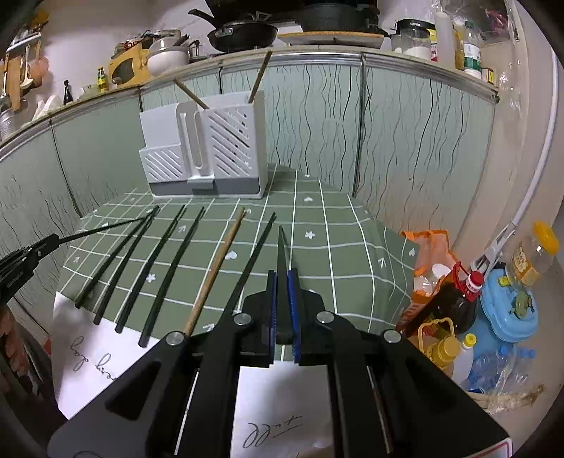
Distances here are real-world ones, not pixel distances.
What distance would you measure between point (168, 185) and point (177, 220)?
0.325ft

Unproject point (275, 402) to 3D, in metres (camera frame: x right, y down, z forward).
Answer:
(-0.004, 0.139, 0.128)

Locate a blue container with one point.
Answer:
(508, 310)

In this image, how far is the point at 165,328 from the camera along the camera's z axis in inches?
7.10

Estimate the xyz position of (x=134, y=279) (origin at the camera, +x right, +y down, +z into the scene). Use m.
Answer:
(-0.188, 0.070, 0.229)

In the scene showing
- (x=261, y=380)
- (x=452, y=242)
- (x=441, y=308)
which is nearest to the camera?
(x=261, y=380)

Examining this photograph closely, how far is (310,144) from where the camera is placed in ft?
2.061

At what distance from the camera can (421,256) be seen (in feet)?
1.766

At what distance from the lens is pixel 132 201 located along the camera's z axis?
0.399m

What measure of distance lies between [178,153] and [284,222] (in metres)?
0.221

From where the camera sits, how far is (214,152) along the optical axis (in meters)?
0.330

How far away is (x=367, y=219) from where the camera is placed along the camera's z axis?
0.302 metres

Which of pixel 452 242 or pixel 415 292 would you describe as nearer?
pixel 415 292

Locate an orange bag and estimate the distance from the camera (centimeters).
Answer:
(429, 246), 53.9 centimeters

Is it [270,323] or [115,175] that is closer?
[270,323]

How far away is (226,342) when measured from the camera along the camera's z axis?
6.6cm

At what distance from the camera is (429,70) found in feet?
1.177

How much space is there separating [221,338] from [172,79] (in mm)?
900

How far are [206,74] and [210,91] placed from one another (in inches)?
2.67
